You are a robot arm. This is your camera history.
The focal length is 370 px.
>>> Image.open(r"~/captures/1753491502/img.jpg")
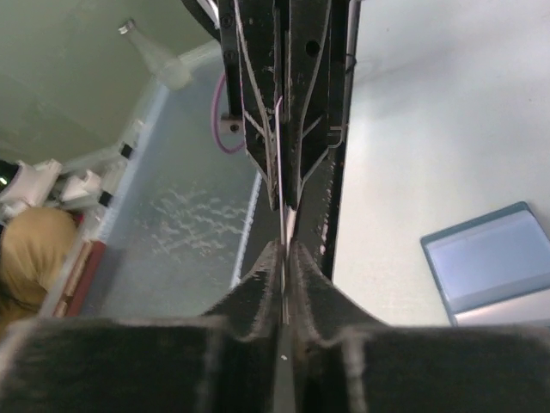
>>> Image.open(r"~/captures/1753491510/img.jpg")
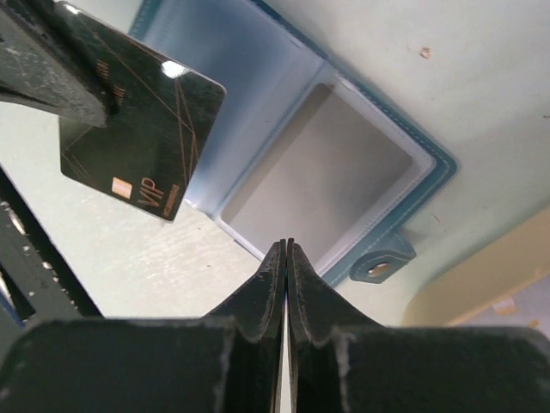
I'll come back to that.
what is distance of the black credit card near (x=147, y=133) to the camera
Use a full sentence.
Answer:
The distance from the camera to the black credit card near (x=147, y=133) comes out to 13.7 centimetres.
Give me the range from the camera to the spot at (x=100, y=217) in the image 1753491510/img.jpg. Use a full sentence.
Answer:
The range from the camera to the spot at (x=100, y=217) in the image 1753491510/img.jpg is 23.0 centimetres.
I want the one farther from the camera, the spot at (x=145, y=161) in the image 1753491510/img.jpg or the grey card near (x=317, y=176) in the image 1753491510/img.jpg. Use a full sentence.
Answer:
Out of the spot at (x=145, y=161) in the image 1753491510/img.jpg and the grey card near (x=317, y=176) in the image 1753491510/img.jpg, the one further from the camera is the grey card near (x=317, y=176) in the image 1753491510/img.jpg.
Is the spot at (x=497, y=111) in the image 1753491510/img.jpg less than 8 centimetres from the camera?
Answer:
nope
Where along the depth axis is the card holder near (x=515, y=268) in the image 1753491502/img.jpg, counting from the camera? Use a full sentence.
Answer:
Judging by eye, the card holder near (x=515, y=268) in the image 1753491502/img.jpg is 30.9 centimetres from the camera.
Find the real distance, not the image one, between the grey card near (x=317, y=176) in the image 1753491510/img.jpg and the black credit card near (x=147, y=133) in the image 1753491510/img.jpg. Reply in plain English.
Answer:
Straight-line distance, the grey card near (x=317, y=176) in the image 1753491510/img.jpg to the black credit card near (x=147, y=133) in the image 1753491510/img.jpg: 7.5 centimetres.
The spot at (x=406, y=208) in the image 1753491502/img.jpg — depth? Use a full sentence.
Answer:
Seen from the camera, the spot at (x=406, y=208) in the image 1753491502/img.jpg lies at a depth of 40.9 centimetres.
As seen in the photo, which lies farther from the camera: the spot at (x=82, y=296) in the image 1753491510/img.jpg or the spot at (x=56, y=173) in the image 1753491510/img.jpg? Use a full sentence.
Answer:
Of the spot at (x=82, y=296) in the image 1753491510/img.jpg and the spot at (x=56, y=173) in the image 1753491510/img.jpg, the more remote from the camera is the spot at (x=82, y=296) in the image 1753491510/img.jpg.
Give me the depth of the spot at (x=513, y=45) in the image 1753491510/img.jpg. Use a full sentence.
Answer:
The estimated depth of the spot at (x=513, y=45) in the image 1753491510/img.jpg from the camera is 13.9 centimetres.
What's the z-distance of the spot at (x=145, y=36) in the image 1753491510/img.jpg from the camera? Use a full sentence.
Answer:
In camera coordinates, the spot at (x=145, y=36) in the image 1753491510/img.jpg has a depth of 17.1 centimetres.
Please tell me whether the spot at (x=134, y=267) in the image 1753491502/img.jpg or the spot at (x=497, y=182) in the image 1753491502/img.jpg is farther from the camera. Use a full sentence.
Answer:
Given the spot at (x=134, y=267) in the image 1753491502/img.jpg and the spot at (x=497, y=182) in the image 1753491502/img.jpg, the farther one from the lens is the spot at (x=134, y=267) in the image 1753491502/img.jpg.
